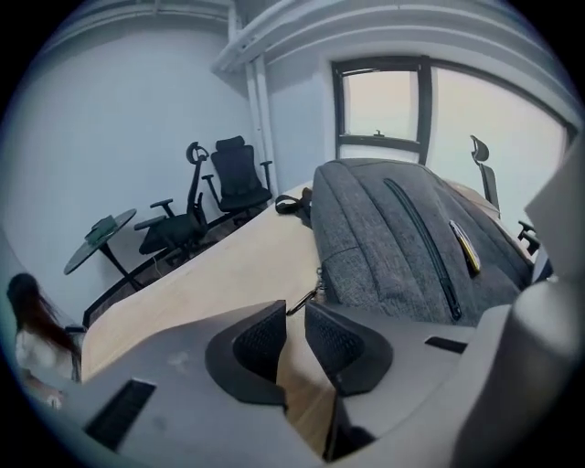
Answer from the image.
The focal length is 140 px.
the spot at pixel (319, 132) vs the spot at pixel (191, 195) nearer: The spot at pixel (191, 195).
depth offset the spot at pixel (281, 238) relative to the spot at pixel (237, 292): 0.078 m.
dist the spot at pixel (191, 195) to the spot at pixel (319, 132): 1.283 m.
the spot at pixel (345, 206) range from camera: 0.146 m.
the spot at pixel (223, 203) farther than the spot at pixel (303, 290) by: 1.107 m.
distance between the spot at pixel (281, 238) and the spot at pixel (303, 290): 0.106 m.
